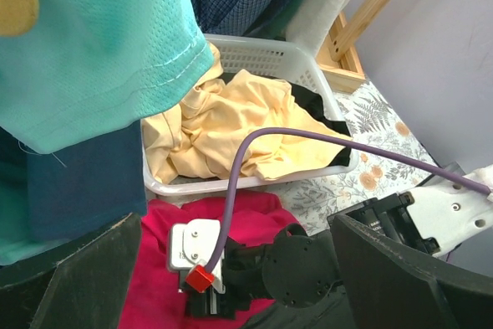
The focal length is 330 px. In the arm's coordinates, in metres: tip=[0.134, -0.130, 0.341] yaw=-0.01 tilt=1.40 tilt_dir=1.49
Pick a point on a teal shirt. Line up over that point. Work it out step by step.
Teal shirt: at (114, 51)
Where the gripper would land: (147, 306)
Error right in the image ≈ -0.062 m
Error up in the image ≈ 0.040 m
Image right, in the arm's axes = (cos(yaw), sin(yaw)) = (cos(-0.01), sin(-0.01)) = (1.000, -0.010)
Image up, in the arm's axes = (-sin(yaw), cos(yaw)) = (0.010, 1.000)
Move = error right * image right + error up * image up = -0.062 * (1.000, -0.010) + 0.040 * (0.010, 1.000) = (-0.062, 0.041) m
Goal = tip + move = (0.134, -0.130) + (-0.062, 0.041) = (0.072, -0.089) m
Distance to move = sqrt((-0.062)^2 + 0.041^2) = 0.074 m
Lined up before the move (within 0.02 m)? 0.074 >= 0.02, so no
